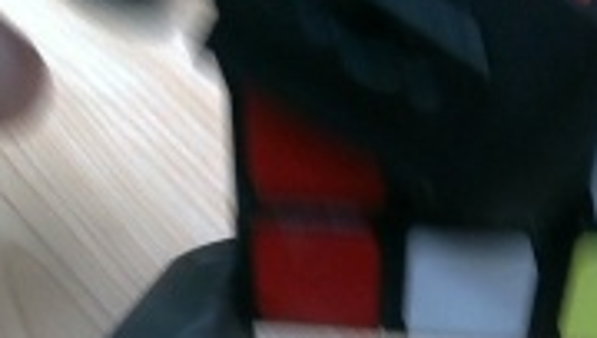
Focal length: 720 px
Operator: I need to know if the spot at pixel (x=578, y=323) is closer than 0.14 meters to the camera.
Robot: yes
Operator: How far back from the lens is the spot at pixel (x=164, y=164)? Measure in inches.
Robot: roughly 9.4 inches
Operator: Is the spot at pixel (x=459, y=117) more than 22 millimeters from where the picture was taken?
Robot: yes
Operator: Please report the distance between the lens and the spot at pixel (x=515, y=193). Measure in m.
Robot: roughly 0.055 meters
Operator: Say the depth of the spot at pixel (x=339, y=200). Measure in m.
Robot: roughly 0.083 meters
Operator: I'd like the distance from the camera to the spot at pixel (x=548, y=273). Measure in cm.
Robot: roughly 8.5 centimeters
